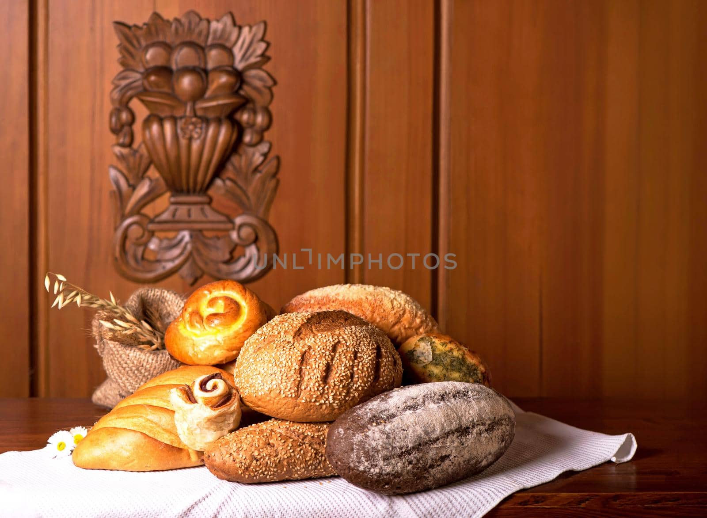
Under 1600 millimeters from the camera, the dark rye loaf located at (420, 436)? Yep
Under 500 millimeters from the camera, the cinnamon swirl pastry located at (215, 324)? Nope
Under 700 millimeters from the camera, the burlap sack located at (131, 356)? Nope
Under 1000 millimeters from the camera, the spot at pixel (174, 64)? Nope
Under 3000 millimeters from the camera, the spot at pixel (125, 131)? Yep
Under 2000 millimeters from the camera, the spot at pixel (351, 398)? Yep
